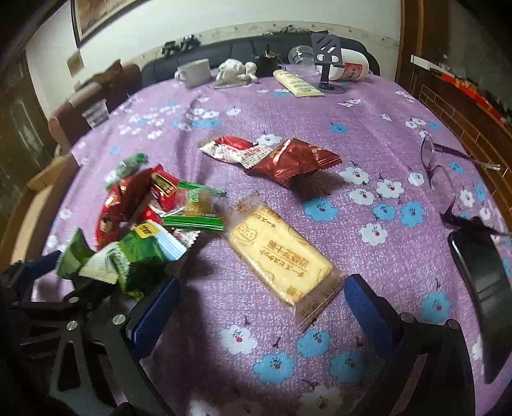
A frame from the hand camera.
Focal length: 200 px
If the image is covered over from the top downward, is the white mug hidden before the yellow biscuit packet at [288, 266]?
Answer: yes
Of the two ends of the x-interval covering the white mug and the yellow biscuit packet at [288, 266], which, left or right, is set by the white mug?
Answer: left
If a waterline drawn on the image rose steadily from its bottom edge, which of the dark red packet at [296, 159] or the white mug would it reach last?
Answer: the white mug
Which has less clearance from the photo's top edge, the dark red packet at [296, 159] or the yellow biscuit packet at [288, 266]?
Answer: the dark red packet
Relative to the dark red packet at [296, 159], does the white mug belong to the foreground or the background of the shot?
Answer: the background
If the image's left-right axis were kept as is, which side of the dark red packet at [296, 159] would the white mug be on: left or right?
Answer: left
